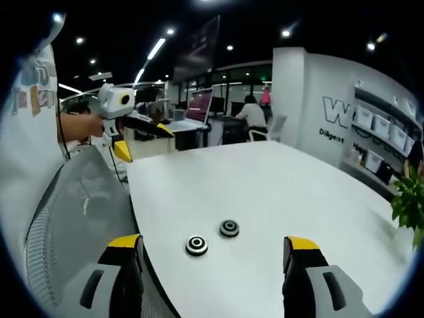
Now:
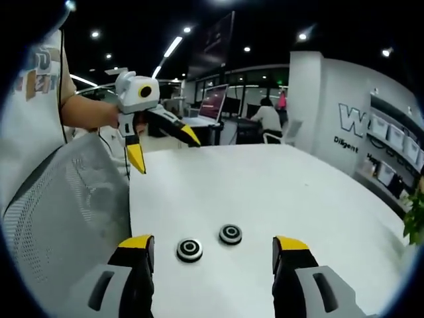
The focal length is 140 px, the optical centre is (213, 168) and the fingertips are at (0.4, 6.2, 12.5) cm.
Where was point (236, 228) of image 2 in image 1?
[233, 223]
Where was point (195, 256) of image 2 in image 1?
[202, 250]
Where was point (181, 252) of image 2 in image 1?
[190, 247]
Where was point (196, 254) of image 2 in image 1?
[202, 249]
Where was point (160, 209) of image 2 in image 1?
[163, 211]
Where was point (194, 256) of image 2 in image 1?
[201, 250]
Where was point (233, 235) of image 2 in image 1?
[232, 229]
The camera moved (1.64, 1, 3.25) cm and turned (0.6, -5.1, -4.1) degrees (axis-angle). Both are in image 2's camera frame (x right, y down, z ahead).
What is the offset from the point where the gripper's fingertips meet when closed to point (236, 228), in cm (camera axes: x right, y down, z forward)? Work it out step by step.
Same point in image 1: (233, 223)
Lens distortion: small
Without the rotation = (233, 223) rotated by (-0.6, 5.1, 4.1) degrees = (242, 227)
Parallax in x = 242 - 236 = 6 px, too small to triangulate
Estimated depth ≈ 24.3 cm
Right of the camera ≈ 4.2 cm
Down from the camera ≈ 11.3 cm
Offset = (right, down, depth) - fingertips = (4.2, 11.3, 24.3) - (0.4, 6.2, 12.5) = (3.8, 5.1, 11.8) cm
Between the fingers? no
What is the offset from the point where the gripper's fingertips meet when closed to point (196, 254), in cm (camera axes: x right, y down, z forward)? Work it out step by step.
Same point in image 1: (202, 249)
Lens distortion: significant, but it mostly cancels in the depth
Without the rotation = (202, 249) rotated by (-0.6, 5.1, 4.1) degrees = (209, 250)
Parallax in x = 209 - 196 = 13 px
Pixels from centre = 209 - 213 = -4 px
Depth = (focal length × move right - pixels from centre × move ahead) / parallax = (140 × 1.64 - (-4) × 3.25) / 13 = (229.6 - (-13)) / 13 = 242.6 / 13 = 18.7 cm
Right of the camera ≈ -2.7 cm
Down from the camera ≈ 13.5 cm
Offset = (right, down, depth) - fingertips = (-2.7, 13.5, 18.7) - (0.4, 6.2, 12.5) = (-3.1, 7.3, 6.2) cm
Between the fingers? no
